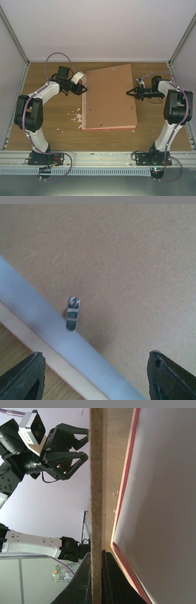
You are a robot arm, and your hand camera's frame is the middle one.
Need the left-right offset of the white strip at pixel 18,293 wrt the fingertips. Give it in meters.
To line the gripper up with the white strip at pixel 18,293, it needs to move 0.087m to the left.
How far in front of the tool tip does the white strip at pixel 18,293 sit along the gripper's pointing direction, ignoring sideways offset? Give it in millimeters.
The gripper's remaining advance to be level with the white strip at pixel 18,293 is 111mm.
